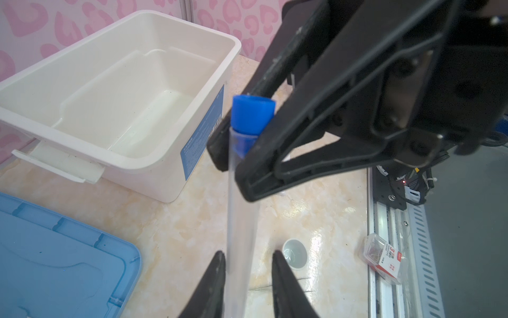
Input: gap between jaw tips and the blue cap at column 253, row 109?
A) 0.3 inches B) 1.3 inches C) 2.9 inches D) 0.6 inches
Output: C
